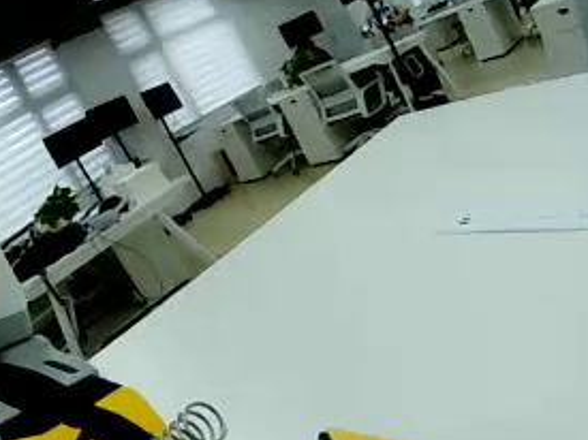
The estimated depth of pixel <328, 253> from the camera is 2.3 ft.
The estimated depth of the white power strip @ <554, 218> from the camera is 1.5 ft.
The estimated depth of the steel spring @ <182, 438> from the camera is 0.5 ft.
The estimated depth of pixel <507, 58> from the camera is 15.1 ft.
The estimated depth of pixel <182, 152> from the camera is 16.4 ft.
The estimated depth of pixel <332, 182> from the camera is 3.3 ft.
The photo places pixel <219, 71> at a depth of 17.5 ft.
